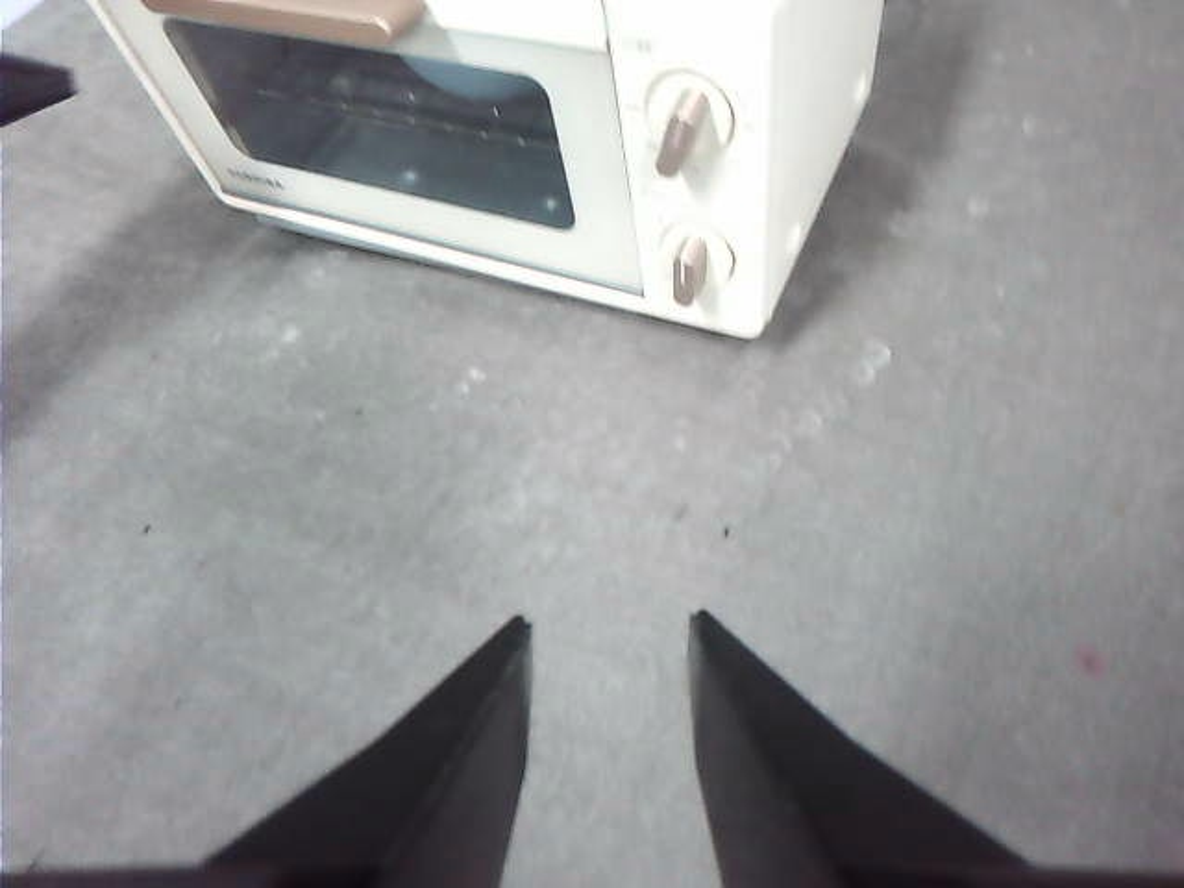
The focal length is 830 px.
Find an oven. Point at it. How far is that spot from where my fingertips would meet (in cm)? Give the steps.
Where the fingertips would meet: pixel (613, 641), depth ≈ 12.3 cm
Oven: pixel (555, 130), depth ≈ 37.0 cm
Forward = object depth - fingertip depth = 37.0 - 12.3 = 24.7 cm
Right of the fingertips ≈ -2.4 cm
Down from the fingertips ≈ -16.8 cm
Total distance = √(forward² + right² + down²) = √(24.7² + (-2.4)² + (-16.8)²) = 30.0 cm
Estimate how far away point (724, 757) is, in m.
0.097
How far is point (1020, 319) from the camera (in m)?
0.445
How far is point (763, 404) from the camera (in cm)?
43.5
